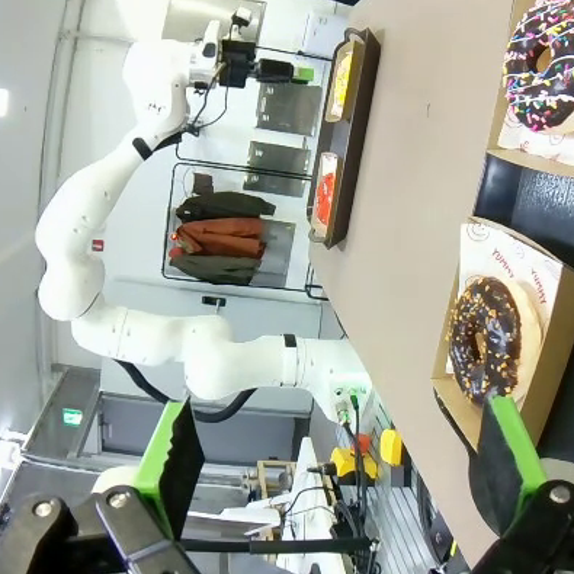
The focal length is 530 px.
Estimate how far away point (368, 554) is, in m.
0.903
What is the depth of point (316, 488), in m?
1.167
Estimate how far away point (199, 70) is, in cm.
87.7
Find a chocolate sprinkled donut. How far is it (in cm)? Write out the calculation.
Location: (486, 313)
Opposite edges: (484, 278), (484, 395)
Apparent span = 395 − 278 = 117 px
Physical span ≈ 8.3 cm
Distance from the camera = focal length × physical span ÷ apparent span = 530 × 8.3 ÷ 117 = 37.6 cm
